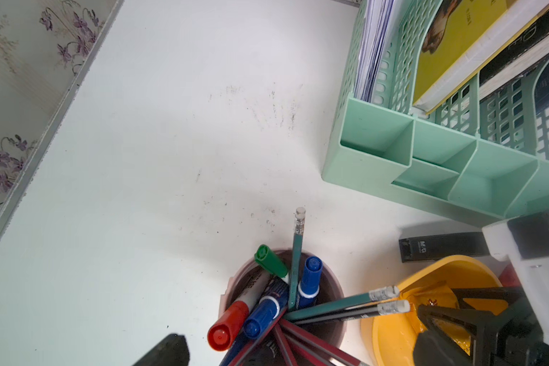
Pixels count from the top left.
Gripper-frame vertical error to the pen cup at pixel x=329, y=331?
3.3in down
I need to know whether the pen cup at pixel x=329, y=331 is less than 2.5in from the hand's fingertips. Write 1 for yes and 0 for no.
0
